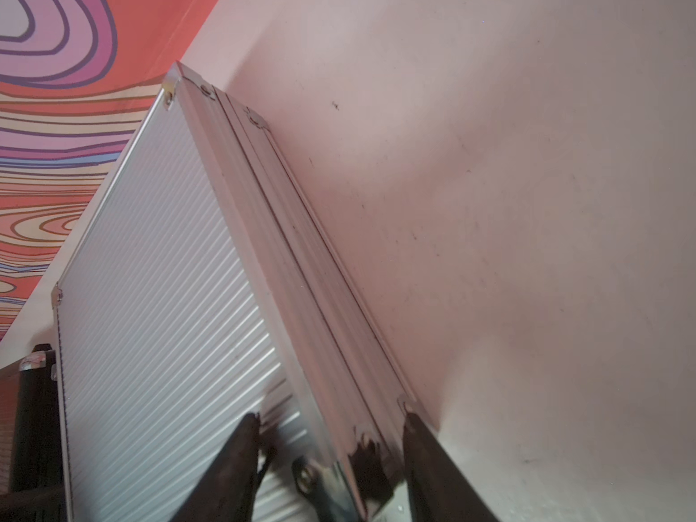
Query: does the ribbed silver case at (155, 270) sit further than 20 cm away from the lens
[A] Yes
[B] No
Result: B
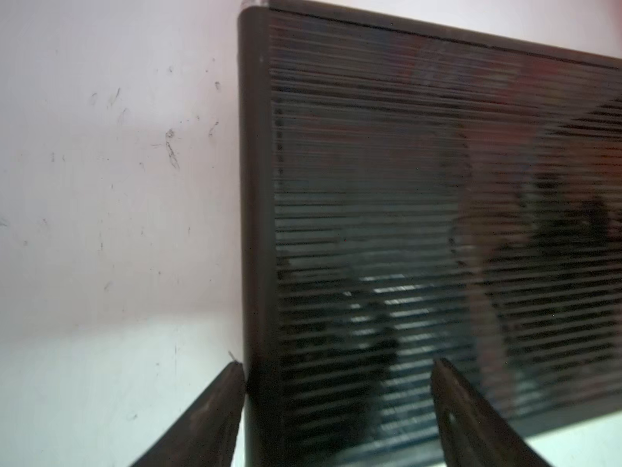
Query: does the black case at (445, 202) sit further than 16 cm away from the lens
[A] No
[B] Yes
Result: A
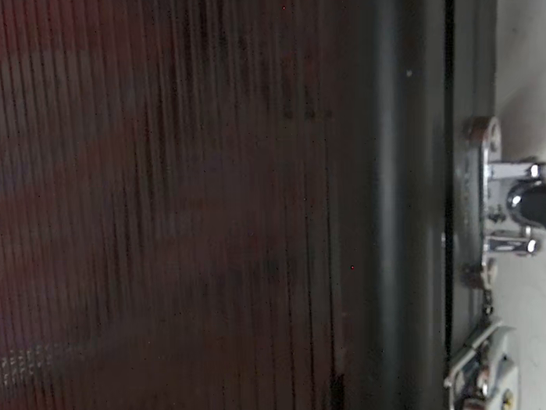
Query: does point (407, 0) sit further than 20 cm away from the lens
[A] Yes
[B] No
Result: B
